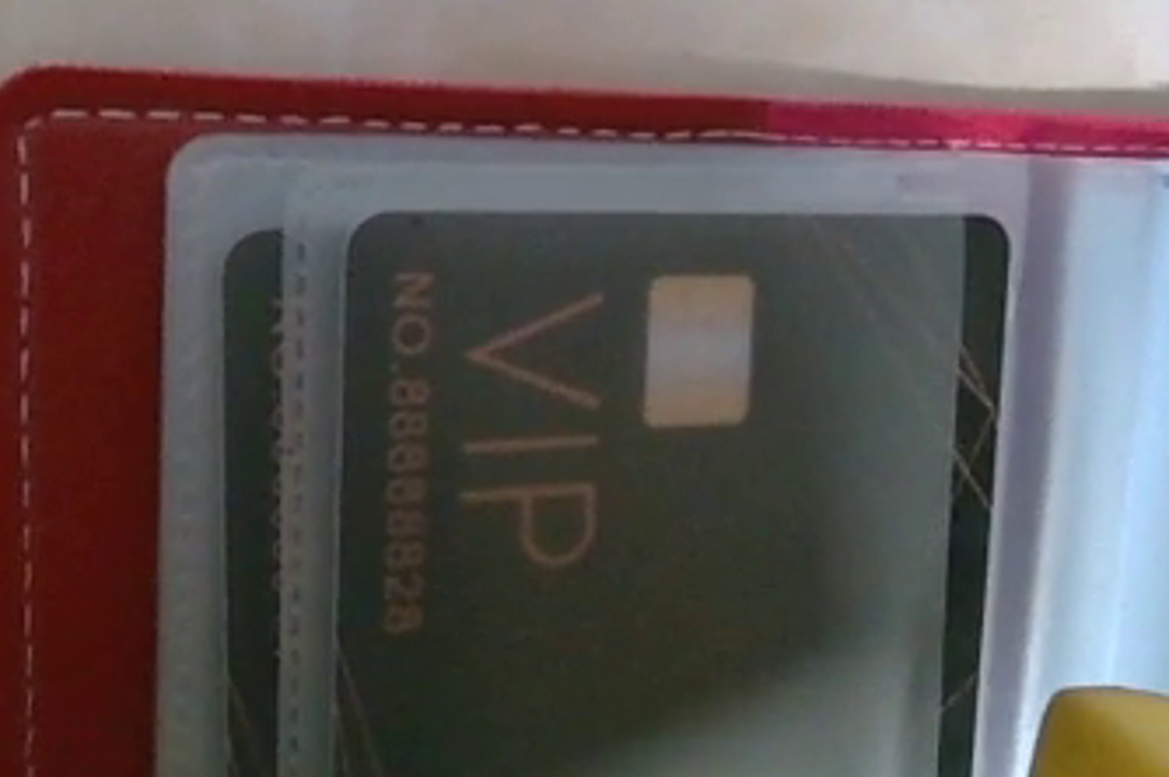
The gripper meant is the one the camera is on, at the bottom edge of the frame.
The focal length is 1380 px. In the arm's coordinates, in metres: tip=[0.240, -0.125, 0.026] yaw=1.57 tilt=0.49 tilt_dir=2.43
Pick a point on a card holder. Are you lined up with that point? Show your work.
Card holder: pixel (68, 551)
Going straight down, the gripper lands at: (452, 713)
Offset right in the picture: about -0.026 m
Offset up in the picture: about 0.013 m
Picture right, in the arm's axes = (cos(yaw), sin(yaw)) = (cos(1.57), sin(1.57)) = (0.001, 1.000)
Picture up, in the arm's axes = (-sin(yaw), cos(yaw)) = (-1.000, 0.001)
Move = offset right * picture right + offset up * picture up = -0.026 * (0.001, 1.000) + 0.013 * (-1.000, 0.001) = (-0.013, -0.026) m
New position = tip + move = (0.240, -0.125) + (-0.013, -0.026) = (0.227, -0.151) m
Distance to move = sqrt((-0.013)^2 + (-0.026)^2) = 0.029 m
Lined up (within 0.02 m)? 0.029 >= 0.02, so no
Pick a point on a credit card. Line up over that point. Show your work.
Credit card: pixel (666, 551)
Going straight down, the gripper lands at: (452, 713)
Offset right in the picture: about 0.016 m
Offset up in the picture: about 0.010 m
Picture right, in the arm's axes = (cos(yaw), sin(yaw)) = (cos(1.57), sin(1.57)) = (0.001, 1.000)
Picture up, in the arm's axes = (-sin(yaw), cos(yaw)) = (-1.000, 0.001)
Move = offset right * picture right + offset up * picture up = 0.016 * (0.001, 1.000) + 0.010 * (-1.000, 0.001) = (-0.010, 0.016) m
New position = tip + move = (0.240, -0.125) + (-0.010, 0.016) = (0.230, -0.109) m
Distance to move = sqrt((-0.010)^2 + 0.016^2) = 0.019 m
Lined up already (within 0.02 m)? 0.019 < 0.02, so yes
